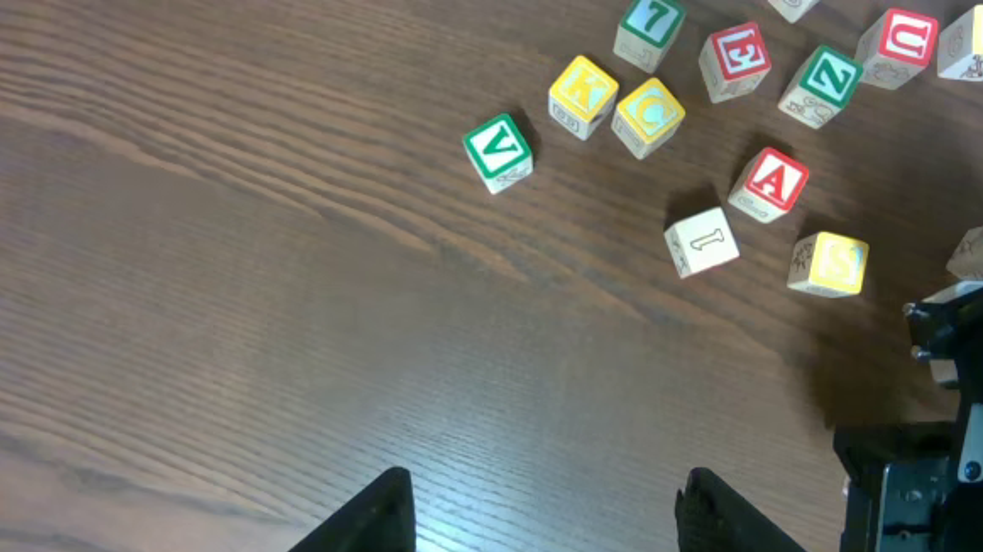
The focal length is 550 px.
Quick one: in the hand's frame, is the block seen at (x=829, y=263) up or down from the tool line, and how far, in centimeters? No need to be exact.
Down by 4 centimeters.

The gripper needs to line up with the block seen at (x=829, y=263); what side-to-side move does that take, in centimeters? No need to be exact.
Right by 16 centimeters.

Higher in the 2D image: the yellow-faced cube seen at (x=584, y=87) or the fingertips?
The yellow-faced cube seen at (x=584, y=87).

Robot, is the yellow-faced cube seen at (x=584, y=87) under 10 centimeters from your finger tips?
No.

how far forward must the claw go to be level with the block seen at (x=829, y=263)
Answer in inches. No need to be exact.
8 inches.

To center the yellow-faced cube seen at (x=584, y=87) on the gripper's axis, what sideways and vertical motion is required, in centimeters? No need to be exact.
Right by 2 centimeters, then up by 5 centimeters.

